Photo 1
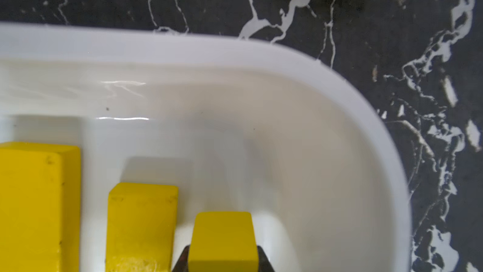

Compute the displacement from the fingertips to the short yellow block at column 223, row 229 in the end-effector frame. Left 0.1 centimetres, up 1.8 centimetres, back 0.2 centimetres.
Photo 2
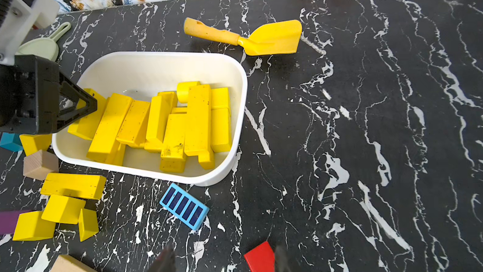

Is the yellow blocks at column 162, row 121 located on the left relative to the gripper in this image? Yes.
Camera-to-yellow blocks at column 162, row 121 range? 27.9 centimetres.
